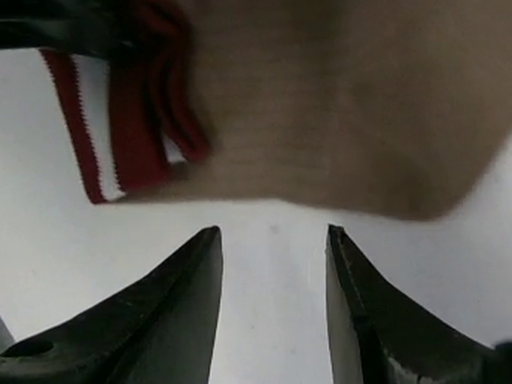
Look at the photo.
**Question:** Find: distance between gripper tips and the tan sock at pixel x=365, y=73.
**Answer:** 72mm, roughly.

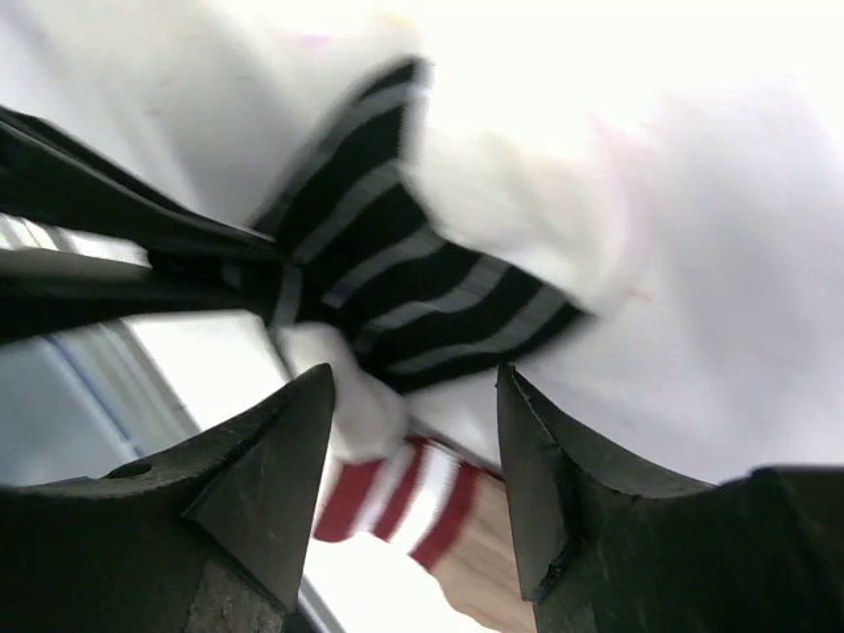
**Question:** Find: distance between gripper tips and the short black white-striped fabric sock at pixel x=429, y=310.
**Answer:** 20mm, roughly.

